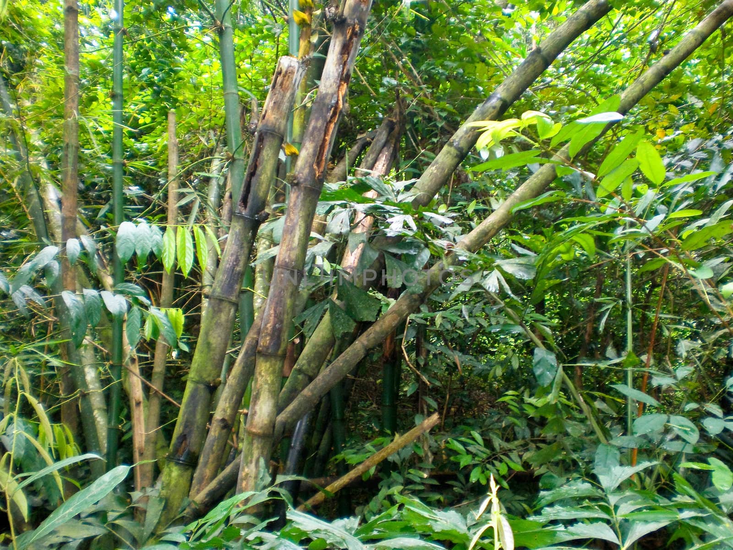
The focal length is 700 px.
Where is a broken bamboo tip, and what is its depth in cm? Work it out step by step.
Location: (372, 461)
Edges: (299, 509), (438, 416)
Size in the image = sqrt((438 - 299)^2 + (509 - 416)^2) = 167 px
Physical size ≈ 85.0 cm
Distance = focal length * physical size / size in the image = 700 * 85.0 / 167 = 356.3 cm
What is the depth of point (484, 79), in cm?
482.3
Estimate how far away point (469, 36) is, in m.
4.749
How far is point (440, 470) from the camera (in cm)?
435.8
